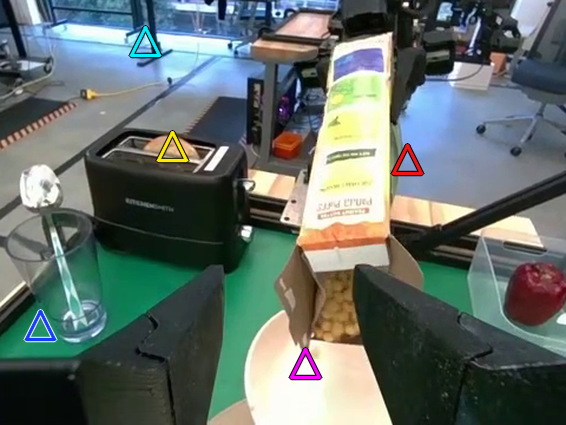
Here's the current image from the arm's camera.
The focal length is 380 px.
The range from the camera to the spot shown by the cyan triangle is 15.9 feet.
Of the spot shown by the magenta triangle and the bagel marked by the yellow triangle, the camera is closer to the spot shown by the magenta triangle.
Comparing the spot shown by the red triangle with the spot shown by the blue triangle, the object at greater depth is the spot shown by the red triangle.
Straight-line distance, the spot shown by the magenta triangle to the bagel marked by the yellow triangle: 1.1 feet.
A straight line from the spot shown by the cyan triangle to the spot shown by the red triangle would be 12.4 feet long.
